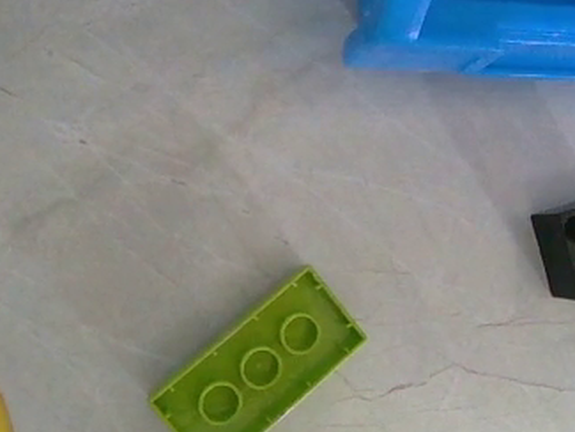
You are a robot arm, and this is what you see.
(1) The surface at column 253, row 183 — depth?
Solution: about 0.235 meters
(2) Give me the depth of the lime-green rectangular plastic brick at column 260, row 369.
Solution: about 0.224 meters
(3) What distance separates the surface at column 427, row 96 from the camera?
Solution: about 0.248 meters
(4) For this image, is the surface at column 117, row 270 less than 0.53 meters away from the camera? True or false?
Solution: true
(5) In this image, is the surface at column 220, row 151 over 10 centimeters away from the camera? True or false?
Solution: true
